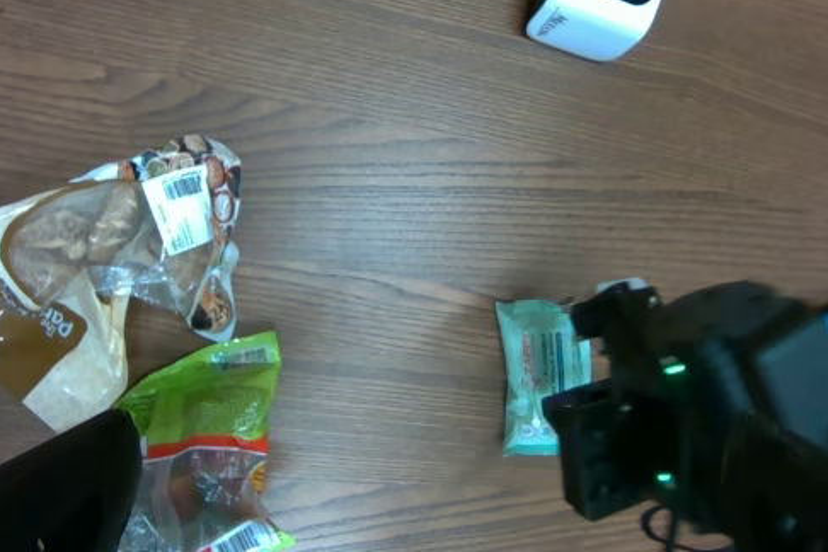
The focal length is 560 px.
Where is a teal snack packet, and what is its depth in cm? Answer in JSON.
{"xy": [547, 358], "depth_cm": 45.4}
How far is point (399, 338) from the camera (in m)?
0.441
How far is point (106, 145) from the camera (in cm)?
39.0
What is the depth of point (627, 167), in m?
0.497
